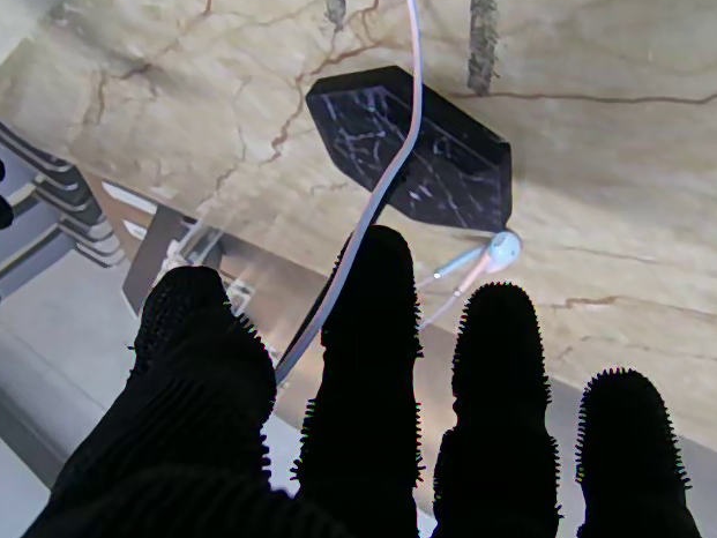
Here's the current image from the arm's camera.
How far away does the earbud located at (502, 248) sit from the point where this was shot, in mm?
Roughly 301 mm from the viewpoint.

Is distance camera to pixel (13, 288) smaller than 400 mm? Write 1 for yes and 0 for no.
0

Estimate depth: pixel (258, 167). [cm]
Around 42.0 cm.

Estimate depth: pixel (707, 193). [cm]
I'd say 19.9 cm.

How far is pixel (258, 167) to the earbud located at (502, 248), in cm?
Looks like 19.0 cm.

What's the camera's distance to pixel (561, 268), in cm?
The depth is 30.2 cm.

